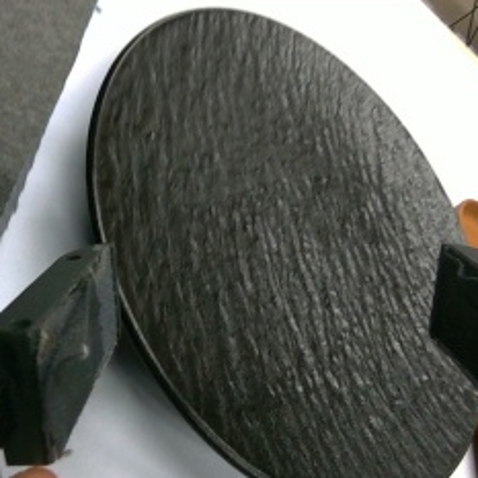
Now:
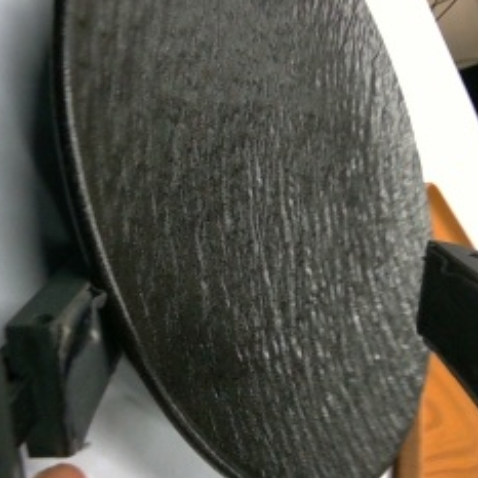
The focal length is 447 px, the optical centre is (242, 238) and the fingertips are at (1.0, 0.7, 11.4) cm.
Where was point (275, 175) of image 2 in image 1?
[289, 237]
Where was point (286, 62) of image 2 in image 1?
[284, 142]
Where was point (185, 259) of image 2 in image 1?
[211, 324]
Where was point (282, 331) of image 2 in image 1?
[314, 367]
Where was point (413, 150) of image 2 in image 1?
[433, 178]
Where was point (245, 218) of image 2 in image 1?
[264, 280]
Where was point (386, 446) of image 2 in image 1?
[442, 460]
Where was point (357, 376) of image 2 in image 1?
[404, 398]
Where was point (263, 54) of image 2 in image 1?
[261, 143]
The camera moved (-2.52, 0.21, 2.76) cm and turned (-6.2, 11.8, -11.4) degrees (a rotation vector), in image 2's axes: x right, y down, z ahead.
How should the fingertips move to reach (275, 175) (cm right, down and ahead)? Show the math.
Match in image 1: (289, 237)
Lens distortion: small
Without the rotation = (289, 237) rotated by (6.2, -11.8, 11.4) degrees = (201, 189)
Parallax in x = 201 - 275 = -74 px
Pixels from centre = 201 - 242 = -41 px
Depth = (focal length × move right - pixels from centre × move ahead) / parallax = (447 × (-2.52) - (-41) × 2.76) / (-74) = (-1126.44 - (-113.16)) / (-74) = -1013.28 / (-74) = 13.7 cm
Right of the camera = (x - centre x) × depth / focal length = (275 - 242) × 13.7 / 447 = 1.0 cm
Down from the camera = (y - centre y) × depth / focal length = (175 - 238) × 13.7 / 447 = -1.9 cm
From the fingertips = (right, down, depth) - fingertips = (1.0, -1.9, 13.7) - (1.0, 0.7, 11.4) = (0.0, -2.6, 2.3) cm
Between the fingers? no
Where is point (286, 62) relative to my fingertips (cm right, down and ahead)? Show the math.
Match in image 1: (284, 142)
Lens distortion: small
Without the rotation = (284, 142) rotated by (6.2, -11.8, 11.4) degrees = (216, 92)
Parallax in x = 216 - 286 = -70 px
Pixels from centre = 216 - 242 = -26 px
Depth = (focal length × move right - pixels from centre × move ahead) / parallax = (447 × (-2.52) - (-26) × 2.76) / (-70) = (-1126.44 - (-71.76)) / (-70) = -1054.68 / (-70) = 15.1 cm
Right of the camera = (x - centre x) × depth / focal length = (286 - 242) × 15.1 / 447 = 1.5 cm
Down from the camera = (y - centre y) × depth / focal length = (62 - 238) × 15.1 / 447 = -5.9 cm
From the fingertips = (right, down, depth) - fingertips = (1.5, -5.9, 15.1) - (1.0, 0.7, 11.4) = (0.5, -6.6, 3.7) cm
Between the fingers? no
